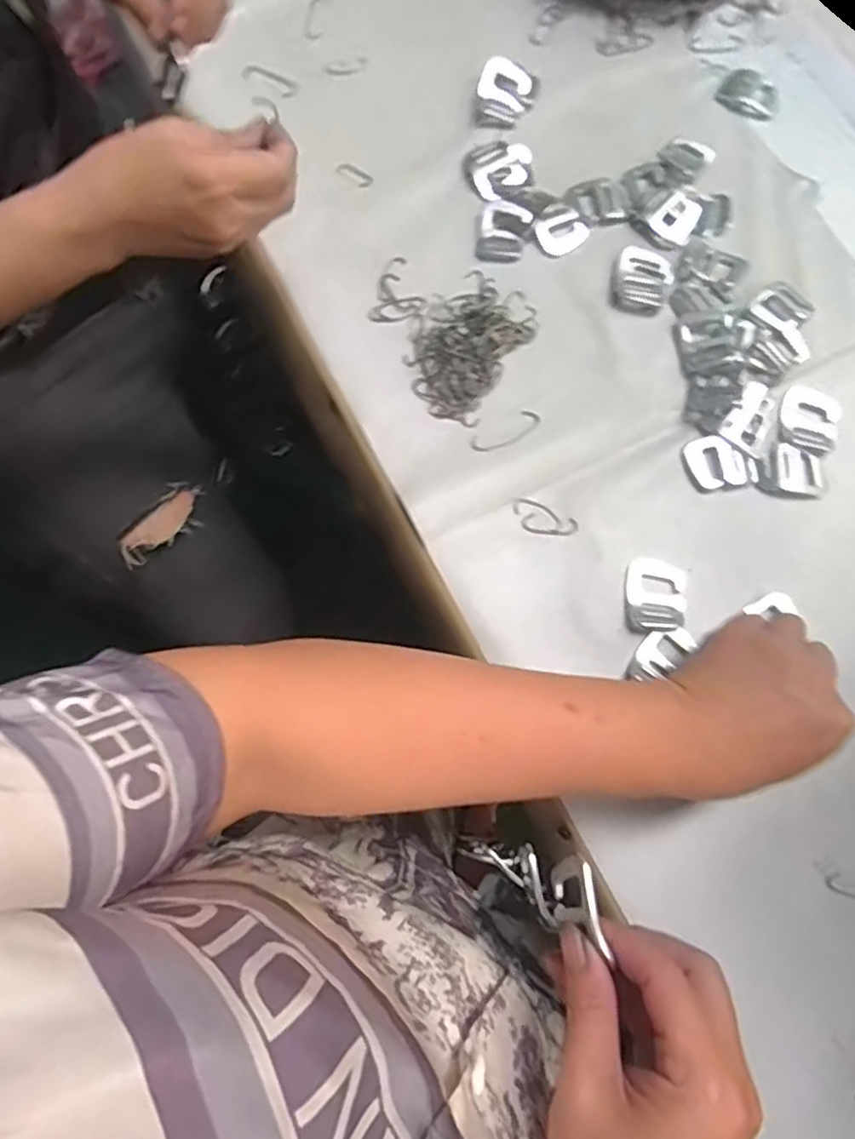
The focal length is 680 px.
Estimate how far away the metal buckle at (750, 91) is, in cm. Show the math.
Edge pixels: (722, 81), (775, 113)
Actual size ≈ 4.8 cm
Size in the image = √((775 - 722)² + (113 - 81)²) = 62 px
Distance = focal length × actual size / size in the image = 680 × 4.8 / 62 = 52.6 cm
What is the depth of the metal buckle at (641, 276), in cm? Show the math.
Edge pixels: (640, 247), (640, 316)
Actual size ≈ 4.9 cm
Size in the image = 316 - 247 = 69 px
Distance = focal length × actual size / size in the image = 680 × 4.9 / 69 = 48.3 cm
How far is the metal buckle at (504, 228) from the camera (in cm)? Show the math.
Edge pixels: (504, 200), (504, 263)
Actual size ≈ 4.5 cm
Size in the image = 263 - 200 = 63 px
Distance = focal length × actual size / size in the image = 680 × 4.5 / 63 = 48.6 cm
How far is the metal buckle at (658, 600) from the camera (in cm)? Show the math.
Edge pixels: (648, 558), (648, 633)
Actual size ≈ 4.7 cm
Size in the image = 633 - 558 = 75 px
Distance = focal length × actual size / size in the image = 680 × 4.7 / 75 = 42.6 cm
